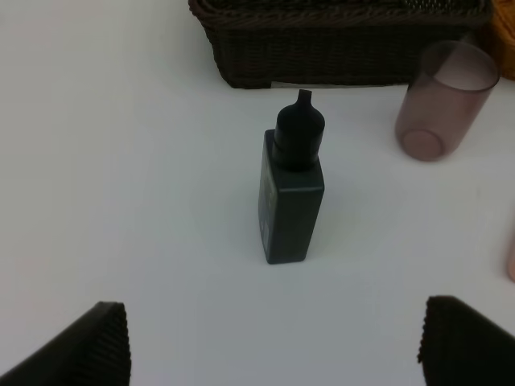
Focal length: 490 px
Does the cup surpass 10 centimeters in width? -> no
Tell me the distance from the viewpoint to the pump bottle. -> 33.0 centimeters
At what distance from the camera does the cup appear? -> 42.7 centimeters
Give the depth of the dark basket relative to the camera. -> 48.1 centimeters
